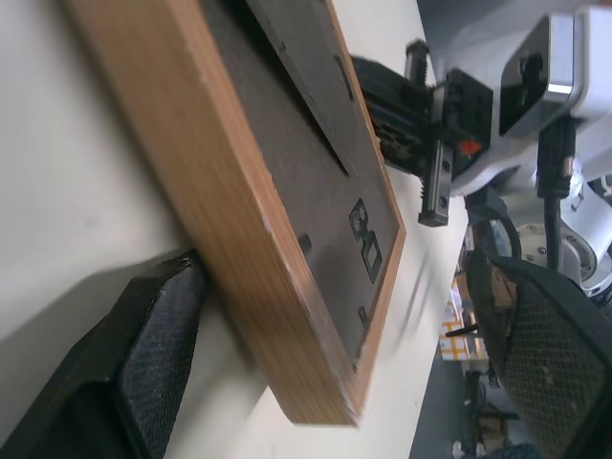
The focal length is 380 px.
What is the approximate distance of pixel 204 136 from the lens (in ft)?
0.240

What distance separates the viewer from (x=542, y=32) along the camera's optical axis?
0.142m

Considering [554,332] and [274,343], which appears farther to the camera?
[274,343]

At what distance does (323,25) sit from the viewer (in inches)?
5.48

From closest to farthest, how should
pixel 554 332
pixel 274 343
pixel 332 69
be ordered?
1. pixel 554 332
2. pixel 274 343
3. pixel 332 69

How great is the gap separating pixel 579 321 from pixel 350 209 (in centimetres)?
8.3

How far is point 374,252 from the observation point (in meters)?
0.152

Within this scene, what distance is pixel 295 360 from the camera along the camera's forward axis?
0.306 feet

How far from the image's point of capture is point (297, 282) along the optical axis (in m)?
0.084

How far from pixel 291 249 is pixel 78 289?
0.149 feet

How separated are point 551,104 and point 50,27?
15.8cm

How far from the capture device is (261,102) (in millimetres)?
88

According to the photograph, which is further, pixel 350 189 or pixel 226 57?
pixel 350 189

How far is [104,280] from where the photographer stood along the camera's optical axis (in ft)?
0.270

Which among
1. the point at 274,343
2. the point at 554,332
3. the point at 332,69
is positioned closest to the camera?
the point at 554,332

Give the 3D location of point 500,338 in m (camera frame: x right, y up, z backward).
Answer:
(0.042, -0.024, -0.081)

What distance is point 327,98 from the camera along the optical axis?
128mm

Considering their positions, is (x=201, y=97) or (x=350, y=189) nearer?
(x=201, y=97)

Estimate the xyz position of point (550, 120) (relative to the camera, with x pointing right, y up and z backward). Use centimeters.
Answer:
(9.6, 4.3, -14.6)

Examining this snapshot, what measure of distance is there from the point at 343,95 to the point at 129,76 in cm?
9.2

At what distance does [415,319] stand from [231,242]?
223mm

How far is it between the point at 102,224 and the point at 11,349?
0.029 m

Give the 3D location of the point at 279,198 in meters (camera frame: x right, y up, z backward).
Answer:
(-0.006, 0.007, -0.086)
